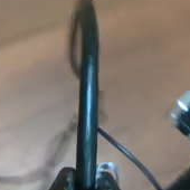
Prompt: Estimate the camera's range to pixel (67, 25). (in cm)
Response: 77.7 cm or so.

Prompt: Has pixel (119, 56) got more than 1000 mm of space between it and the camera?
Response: No.

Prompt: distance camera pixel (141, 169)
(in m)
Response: Its depth is about 0.618 m.

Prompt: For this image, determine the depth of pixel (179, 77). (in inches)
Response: Maybe 29.7 in.

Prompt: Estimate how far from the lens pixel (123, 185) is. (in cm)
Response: Pixel (123, 185) sits about 61.8 cm away.

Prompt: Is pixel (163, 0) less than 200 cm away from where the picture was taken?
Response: Yes.

